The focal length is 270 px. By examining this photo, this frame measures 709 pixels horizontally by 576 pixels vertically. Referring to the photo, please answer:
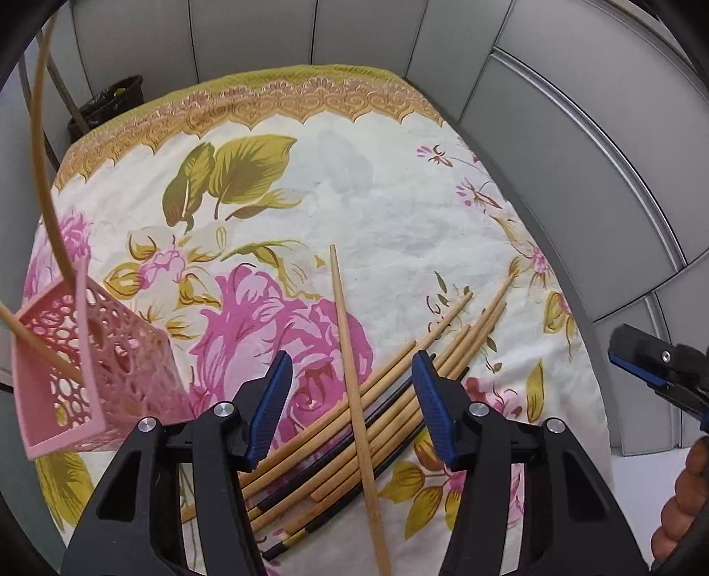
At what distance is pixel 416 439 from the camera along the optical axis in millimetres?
156

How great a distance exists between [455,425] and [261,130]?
315 mm

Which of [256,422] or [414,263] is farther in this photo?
[414,263]

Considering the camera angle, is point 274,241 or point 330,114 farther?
point 330,114

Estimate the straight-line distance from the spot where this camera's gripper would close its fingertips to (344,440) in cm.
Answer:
6.1

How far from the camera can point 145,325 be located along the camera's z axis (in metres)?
0.130

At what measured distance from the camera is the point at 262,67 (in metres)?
0.656

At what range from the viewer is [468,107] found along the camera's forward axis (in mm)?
663

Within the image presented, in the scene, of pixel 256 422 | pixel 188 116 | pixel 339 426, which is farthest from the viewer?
pixel 188 116

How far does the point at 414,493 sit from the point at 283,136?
1.109 feet

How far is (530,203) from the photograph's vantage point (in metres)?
0.601

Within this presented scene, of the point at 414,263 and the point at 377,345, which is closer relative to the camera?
the point at 377,345

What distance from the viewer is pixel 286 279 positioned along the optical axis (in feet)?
0.627

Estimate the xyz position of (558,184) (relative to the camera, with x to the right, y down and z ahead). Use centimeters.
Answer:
(49.4, -25.7, 49.1)

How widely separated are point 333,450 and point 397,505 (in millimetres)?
59

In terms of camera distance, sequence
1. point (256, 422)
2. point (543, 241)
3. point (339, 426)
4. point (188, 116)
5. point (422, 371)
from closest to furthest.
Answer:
point (256, 422), point (422, 371), point (339, 426), point (188, 116), point (543, 241)

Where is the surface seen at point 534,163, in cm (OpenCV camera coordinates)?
(46.4, -32.6, 53.7)

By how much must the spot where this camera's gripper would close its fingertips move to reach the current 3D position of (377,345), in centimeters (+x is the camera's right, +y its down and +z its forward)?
(1.5, 0.2, 5.0)

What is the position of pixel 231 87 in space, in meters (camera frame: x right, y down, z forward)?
(-0.177, -0.290, 0.282)

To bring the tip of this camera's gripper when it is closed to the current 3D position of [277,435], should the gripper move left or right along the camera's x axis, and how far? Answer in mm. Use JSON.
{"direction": "left", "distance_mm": 47}

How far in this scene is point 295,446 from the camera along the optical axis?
5.60 inches

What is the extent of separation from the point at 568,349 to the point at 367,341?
0.639 ft

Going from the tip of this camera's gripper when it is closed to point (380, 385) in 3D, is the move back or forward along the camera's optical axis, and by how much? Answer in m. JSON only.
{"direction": "forward", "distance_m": 0.036}

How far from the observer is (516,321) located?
0.659 ft

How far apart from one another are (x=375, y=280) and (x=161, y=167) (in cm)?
25.3

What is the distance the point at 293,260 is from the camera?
19.8 centimetres

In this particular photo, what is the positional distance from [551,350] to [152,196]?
39.6cm
